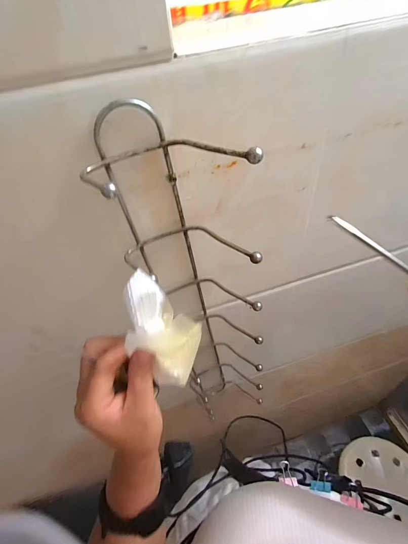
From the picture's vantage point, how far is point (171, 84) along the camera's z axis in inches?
8.26

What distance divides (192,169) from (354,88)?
0.159 metres

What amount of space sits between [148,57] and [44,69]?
67 mm

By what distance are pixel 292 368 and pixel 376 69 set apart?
76.5cm

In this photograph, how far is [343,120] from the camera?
10.68 inches

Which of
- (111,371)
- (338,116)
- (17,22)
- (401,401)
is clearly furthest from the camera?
(401,401)

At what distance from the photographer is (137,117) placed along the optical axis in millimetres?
212

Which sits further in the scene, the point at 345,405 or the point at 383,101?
the point at 345,405

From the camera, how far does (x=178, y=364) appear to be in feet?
0.757

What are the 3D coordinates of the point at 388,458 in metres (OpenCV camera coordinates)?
(0.634, 0.640, 0.987)

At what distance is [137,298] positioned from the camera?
0.212 metres

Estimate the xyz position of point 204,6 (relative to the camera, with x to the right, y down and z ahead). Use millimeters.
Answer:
(1, -261, 282)

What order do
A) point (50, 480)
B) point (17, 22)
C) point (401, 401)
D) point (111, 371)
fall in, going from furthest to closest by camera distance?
point (401, 401), point (50, 480), point (111, 371), point (17, 22)

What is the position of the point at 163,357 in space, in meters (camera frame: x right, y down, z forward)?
(-0.032, 0.067, 0.226)

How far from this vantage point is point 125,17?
0.178 m

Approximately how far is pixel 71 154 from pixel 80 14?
0.298 feet

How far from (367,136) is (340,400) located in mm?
1381

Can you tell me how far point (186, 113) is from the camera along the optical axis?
0.741 ft

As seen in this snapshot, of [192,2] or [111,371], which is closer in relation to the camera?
[111,371]

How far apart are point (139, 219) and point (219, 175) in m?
0.086

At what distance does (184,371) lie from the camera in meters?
0.234

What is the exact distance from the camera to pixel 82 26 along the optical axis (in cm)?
17.3
